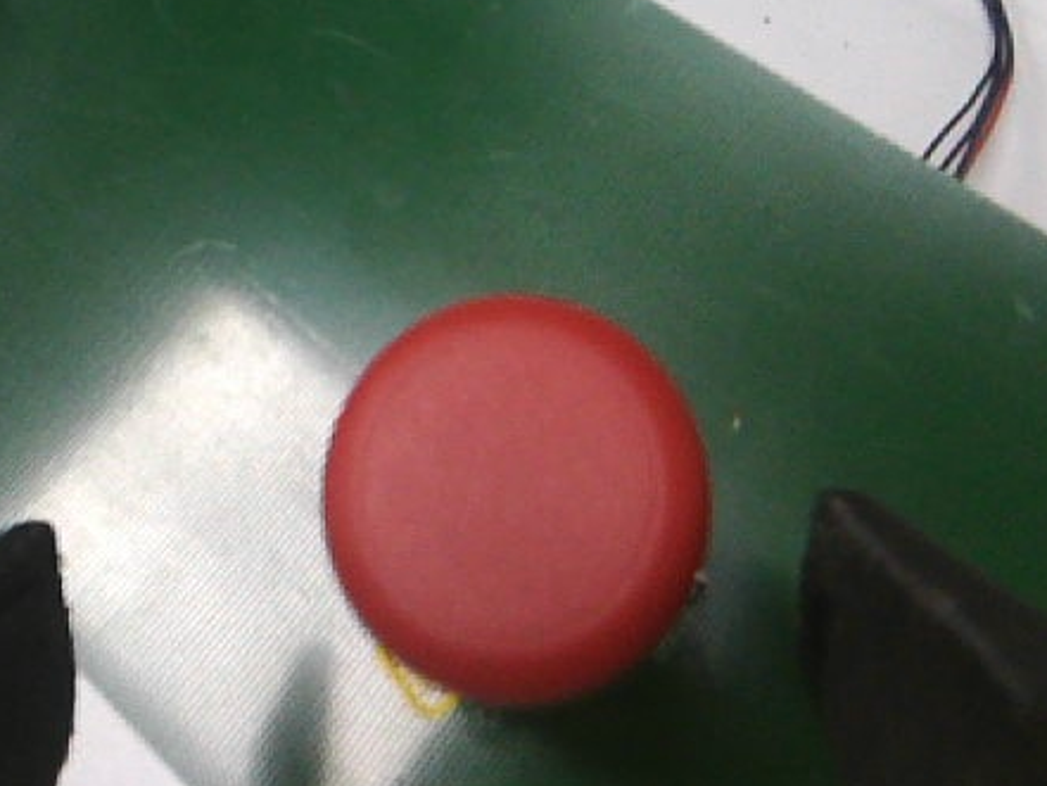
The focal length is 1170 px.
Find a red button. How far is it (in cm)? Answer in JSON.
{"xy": [516, 480], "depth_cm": 9.3}
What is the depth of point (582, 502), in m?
0.09
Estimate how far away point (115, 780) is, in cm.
24.9
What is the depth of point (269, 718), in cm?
17.9
